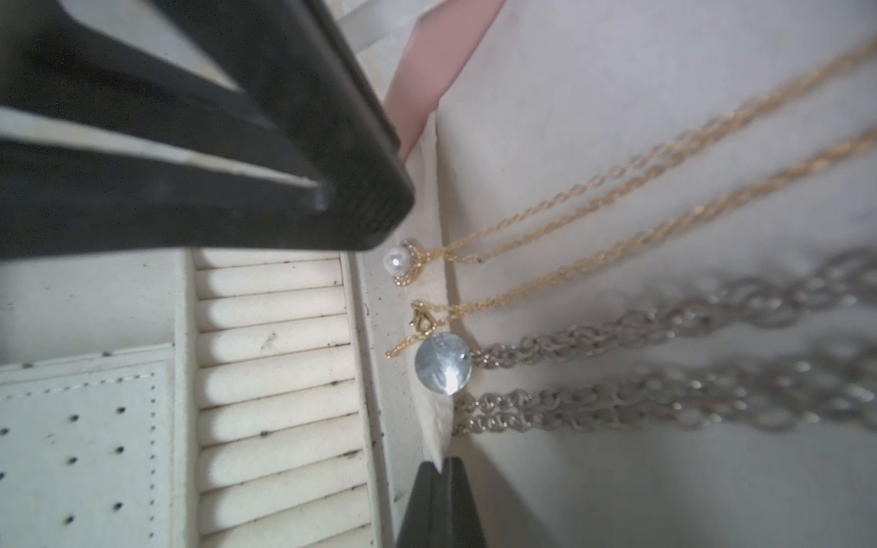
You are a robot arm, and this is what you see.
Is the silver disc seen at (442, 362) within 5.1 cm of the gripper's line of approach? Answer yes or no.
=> yes
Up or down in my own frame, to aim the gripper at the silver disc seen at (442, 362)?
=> up
